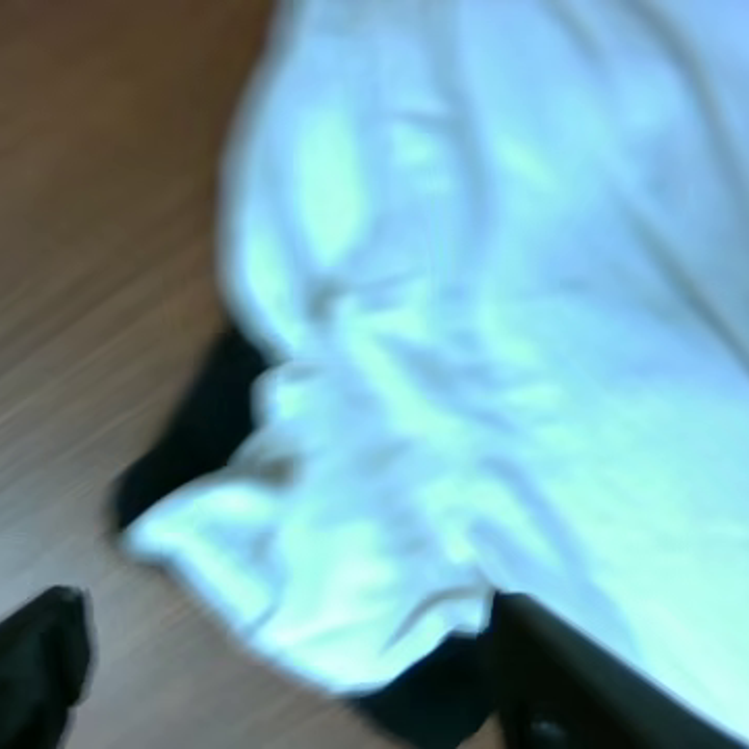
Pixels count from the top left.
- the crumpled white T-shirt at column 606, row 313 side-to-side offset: right: 10 centimetres
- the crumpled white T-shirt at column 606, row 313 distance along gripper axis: 14 centimetres
